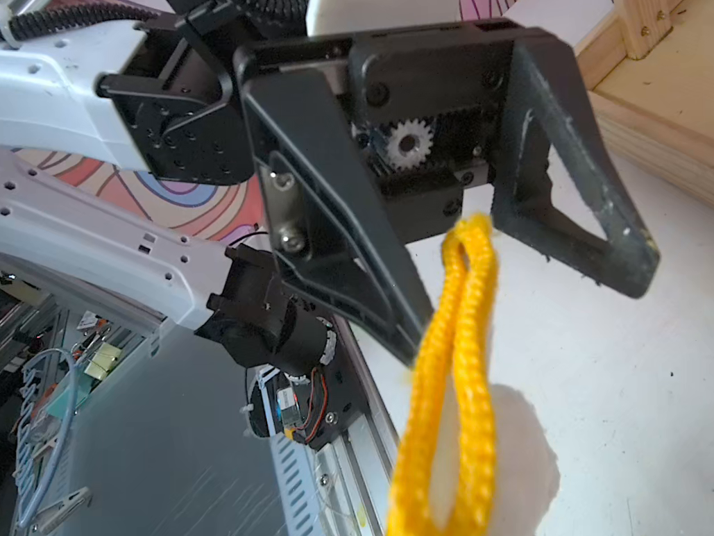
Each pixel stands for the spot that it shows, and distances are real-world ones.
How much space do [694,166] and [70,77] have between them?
1.304 feet

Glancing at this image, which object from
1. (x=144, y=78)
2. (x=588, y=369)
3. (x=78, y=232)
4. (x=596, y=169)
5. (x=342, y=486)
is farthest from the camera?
(x=342, y=486)

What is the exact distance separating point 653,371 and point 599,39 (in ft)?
1.027

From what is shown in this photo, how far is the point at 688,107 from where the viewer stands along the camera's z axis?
375 millimetres

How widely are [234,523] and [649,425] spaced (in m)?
0.401

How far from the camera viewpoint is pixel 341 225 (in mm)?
129

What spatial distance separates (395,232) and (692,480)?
28.2 cm

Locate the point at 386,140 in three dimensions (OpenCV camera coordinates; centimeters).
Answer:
(1.1, -4.2, 16.3)

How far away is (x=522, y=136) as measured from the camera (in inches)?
6.15

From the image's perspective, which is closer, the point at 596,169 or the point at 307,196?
the point at 596,169

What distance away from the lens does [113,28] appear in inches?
10.40

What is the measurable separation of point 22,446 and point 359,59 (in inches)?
35.52

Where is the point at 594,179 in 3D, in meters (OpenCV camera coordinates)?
(0.069, -0.024, 0.125)

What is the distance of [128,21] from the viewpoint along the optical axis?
26.9cm

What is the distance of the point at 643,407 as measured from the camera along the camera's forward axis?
0.994ft

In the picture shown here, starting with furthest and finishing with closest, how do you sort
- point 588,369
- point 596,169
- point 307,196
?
point 588,369
point 307,196
point 596,169

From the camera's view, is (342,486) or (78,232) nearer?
(78,232)

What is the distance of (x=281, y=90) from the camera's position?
0.132 m

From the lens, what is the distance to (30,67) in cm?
25.5

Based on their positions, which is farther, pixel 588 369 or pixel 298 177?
pixel 588 369

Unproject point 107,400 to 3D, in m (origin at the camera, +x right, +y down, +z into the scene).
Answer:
(-0.363, 0.183, 0.791)

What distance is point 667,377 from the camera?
0.985 feet
